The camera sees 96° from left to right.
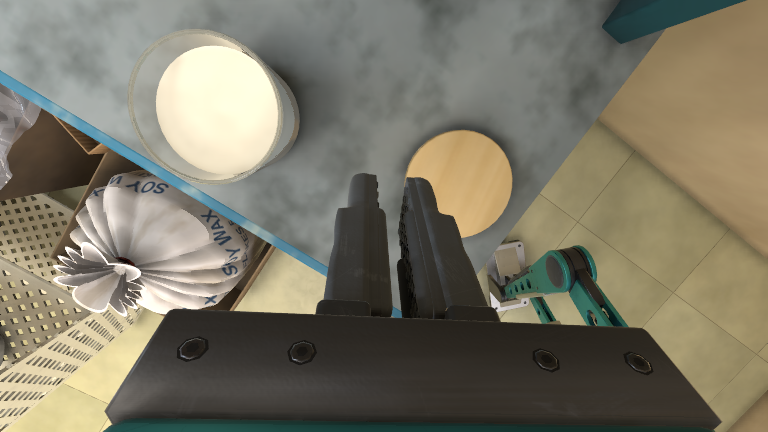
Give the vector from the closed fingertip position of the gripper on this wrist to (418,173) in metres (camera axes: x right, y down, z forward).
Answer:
(0.022, -0.024, 0.088)

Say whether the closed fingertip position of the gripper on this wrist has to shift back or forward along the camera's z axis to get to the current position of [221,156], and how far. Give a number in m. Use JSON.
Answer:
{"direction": "forward", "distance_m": 0.040}

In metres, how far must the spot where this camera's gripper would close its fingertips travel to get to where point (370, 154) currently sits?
0.101

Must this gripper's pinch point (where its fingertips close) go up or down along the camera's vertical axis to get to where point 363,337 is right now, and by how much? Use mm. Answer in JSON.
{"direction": "down", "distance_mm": 27}

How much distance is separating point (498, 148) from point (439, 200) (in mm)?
54

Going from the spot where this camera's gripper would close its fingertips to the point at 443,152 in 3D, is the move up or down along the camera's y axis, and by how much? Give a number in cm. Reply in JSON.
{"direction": "up", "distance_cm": 3.8}

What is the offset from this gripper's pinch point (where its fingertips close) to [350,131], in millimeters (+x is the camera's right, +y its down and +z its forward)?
(-25, -53, 89)

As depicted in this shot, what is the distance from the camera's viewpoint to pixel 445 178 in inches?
9.56

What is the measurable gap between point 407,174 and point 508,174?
0.235ft

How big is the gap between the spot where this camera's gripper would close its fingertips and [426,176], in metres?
0.095

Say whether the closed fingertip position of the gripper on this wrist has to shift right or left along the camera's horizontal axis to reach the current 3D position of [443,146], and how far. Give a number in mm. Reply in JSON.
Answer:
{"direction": "right", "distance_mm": 39}

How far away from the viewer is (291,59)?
0.229 metres

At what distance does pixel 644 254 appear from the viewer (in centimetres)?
105.7

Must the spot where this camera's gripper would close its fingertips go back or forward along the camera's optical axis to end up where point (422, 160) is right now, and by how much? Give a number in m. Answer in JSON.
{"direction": "forward", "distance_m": 0.086}

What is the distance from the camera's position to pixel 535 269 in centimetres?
67.0

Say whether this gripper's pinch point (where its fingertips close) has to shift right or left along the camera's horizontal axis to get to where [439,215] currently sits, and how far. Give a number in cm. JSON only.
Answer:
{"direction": "right", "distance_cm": 1.7}

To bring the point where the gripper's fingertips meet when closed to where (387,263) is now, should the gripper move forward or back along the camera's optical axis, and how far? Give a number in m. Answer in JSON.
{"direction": "back", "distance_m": 0.055}

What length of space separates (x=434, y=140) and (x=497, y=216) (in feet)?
0.236

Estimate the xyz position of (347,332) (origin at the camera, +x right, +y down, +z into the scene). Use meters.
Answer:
(-0.007, 0.021, 0.063)

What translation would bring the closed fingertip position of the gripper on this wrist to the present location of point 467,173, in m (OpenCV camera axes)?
(0.057, -0.024, 0.090)
